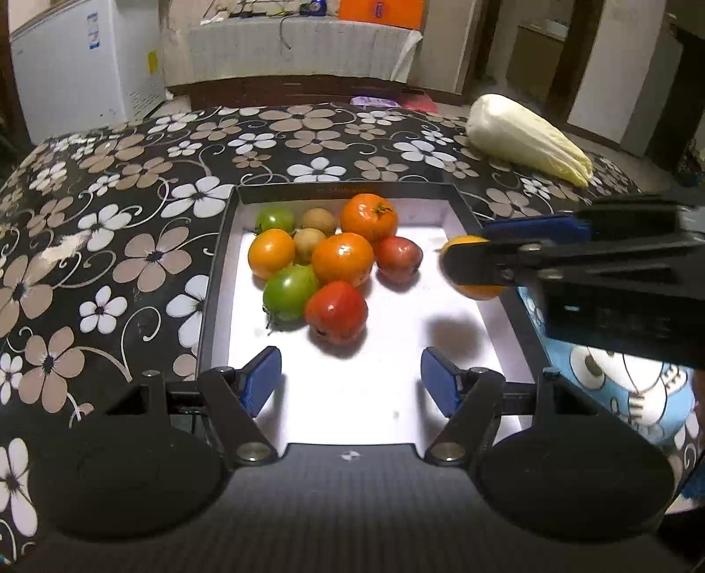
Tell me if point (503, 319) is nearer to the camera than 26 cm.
Yes.
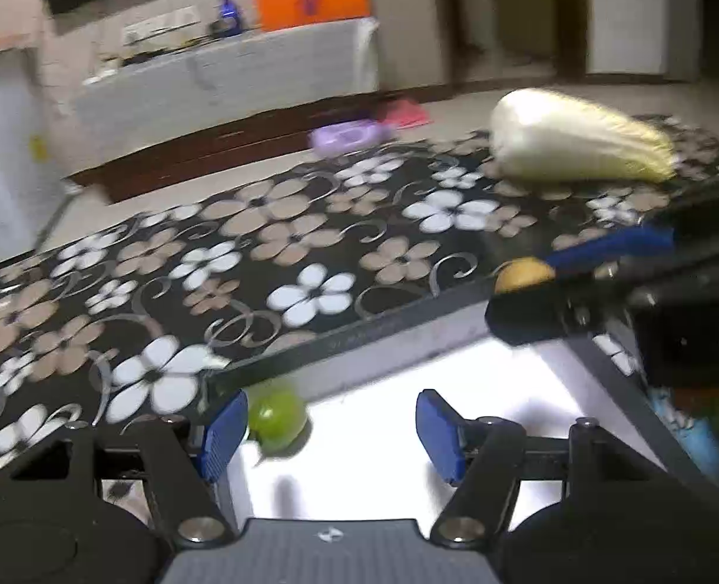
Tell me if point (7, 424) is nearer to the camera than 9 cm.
No.
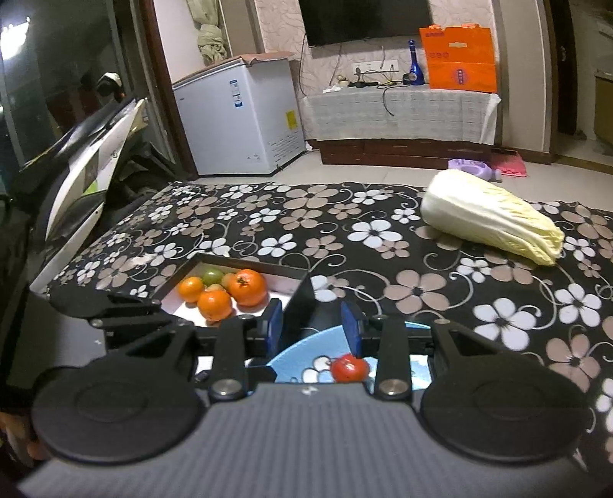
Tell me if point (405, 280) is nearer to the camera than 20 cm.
No.
